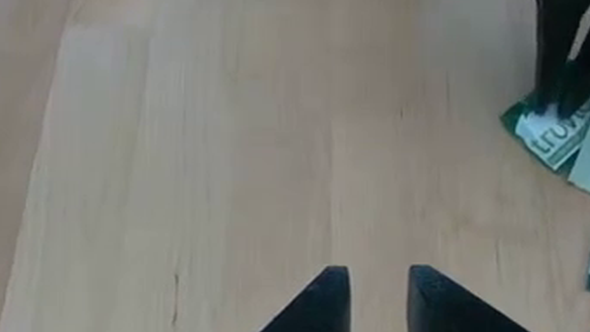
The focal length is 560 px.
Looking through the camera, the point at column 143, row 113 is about 28cm away.
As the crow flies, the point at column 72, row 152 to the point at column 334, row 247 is 13cm.
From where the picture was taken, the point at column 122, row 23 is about 30cm away.
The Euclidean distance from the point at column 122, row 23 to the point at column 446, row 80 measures 17cm.
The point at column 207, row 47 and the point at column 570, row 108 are 18cm apart.
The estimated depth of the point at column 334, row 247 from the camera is 25cm.
